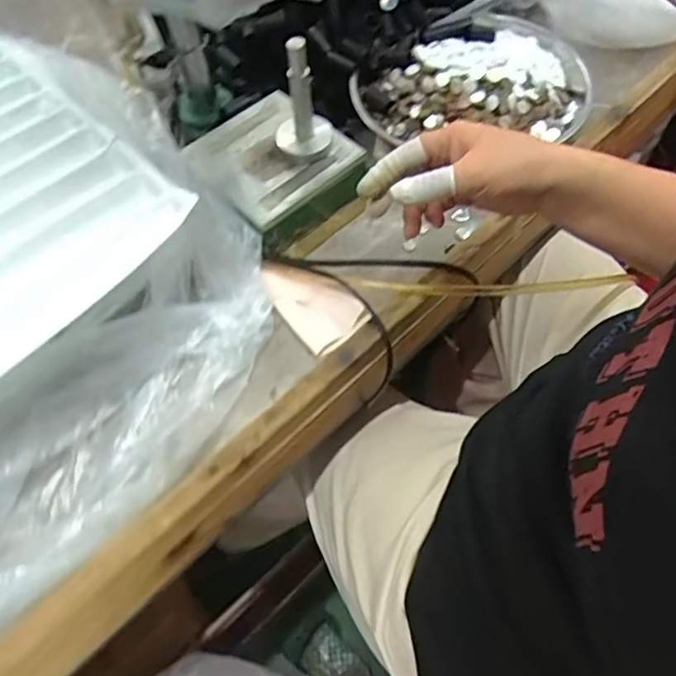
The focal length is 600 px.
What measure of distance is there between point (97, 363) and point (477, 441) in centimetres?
28.7

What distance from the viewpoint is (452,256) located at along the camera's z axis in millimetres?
495

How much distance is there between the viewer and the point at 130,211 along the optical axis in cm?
40.7

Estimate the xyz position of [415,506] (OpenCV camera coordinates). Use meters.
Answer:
(0.062, 0.134, 0.477)

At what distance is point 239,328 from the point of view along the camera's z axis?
1.569 ft

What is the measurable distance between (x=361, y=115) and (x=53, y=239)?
34.4 centimetres

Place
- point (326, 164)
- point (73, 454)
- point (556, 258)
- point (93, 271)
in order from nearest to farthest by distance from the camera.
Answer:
point (93, 271)
point (73, 454)
point (326, 164)
point (556, 258)

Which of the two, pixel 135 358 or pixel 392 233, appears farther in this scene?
pixel 392 233

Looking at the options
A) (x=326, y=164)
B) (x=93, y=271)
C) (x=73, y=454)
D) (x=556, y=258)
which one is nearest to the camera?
(x=93, y=271)

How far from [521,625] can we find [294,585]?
0.622 meters

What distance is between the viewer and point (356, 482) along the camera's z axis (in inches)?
20.53

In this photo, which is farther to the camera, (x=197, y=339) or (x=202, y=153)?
(x=202, y=153)

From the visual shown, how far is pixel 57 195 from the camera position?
1.324 feet

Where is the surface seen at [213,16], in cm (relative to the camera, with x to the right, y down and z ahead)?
(-7.6, -19.6, 36.4)

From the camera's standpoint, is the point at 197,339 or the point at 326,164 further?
the point at 326,164

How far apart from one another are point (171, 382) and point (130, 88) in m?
0.280

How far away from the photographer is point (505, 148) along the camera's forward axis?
40.0 centimetres

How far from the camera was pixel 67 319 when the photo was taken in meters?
0.362

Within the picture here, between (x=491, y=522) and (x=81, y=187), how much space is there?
1.144 feet

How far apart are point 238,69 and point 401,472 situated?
0.411m

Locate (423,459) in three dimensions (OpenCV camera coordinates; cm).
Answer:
(7.4, 10.5, 51.9)

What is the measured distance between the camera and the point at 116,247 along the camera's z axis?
38.1cm

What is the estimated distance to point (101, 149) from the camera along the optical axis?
423mm
